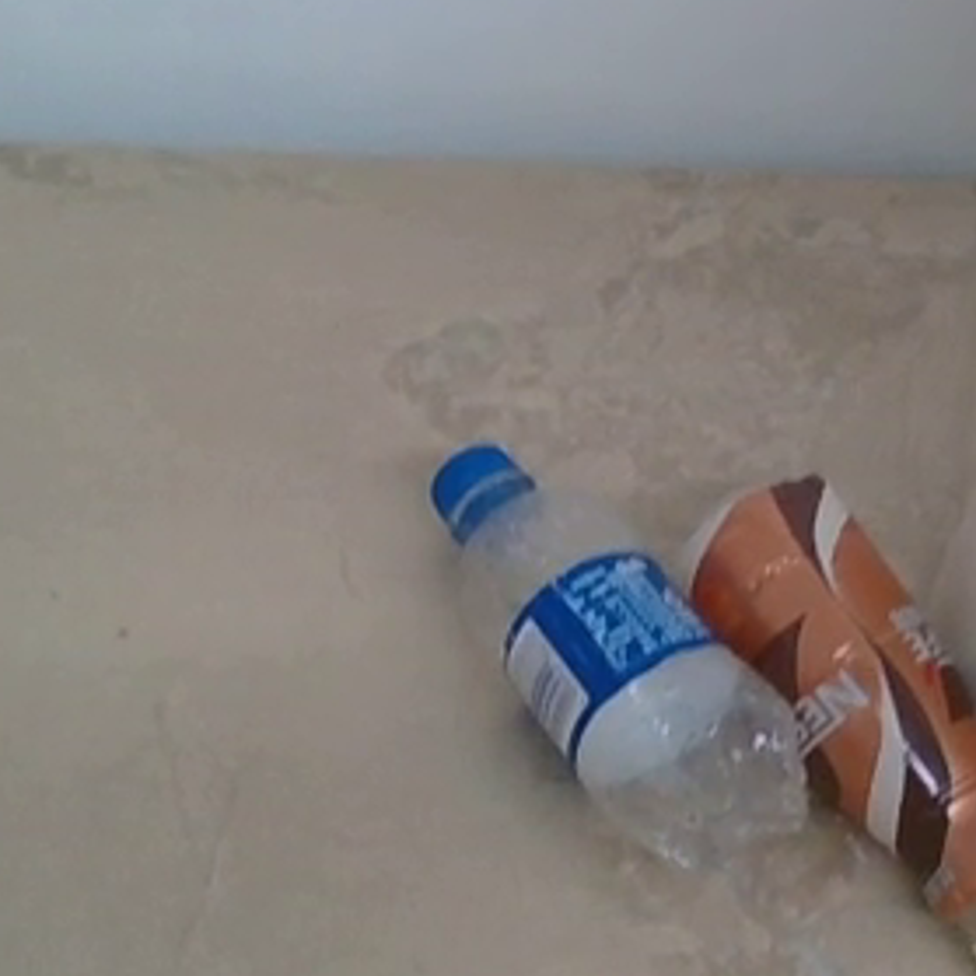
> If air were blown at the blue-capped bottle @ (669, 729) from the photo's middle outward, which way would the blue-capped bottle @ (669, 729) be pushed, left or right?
right
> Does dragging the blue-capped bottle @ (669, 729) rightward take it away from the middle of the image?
yes
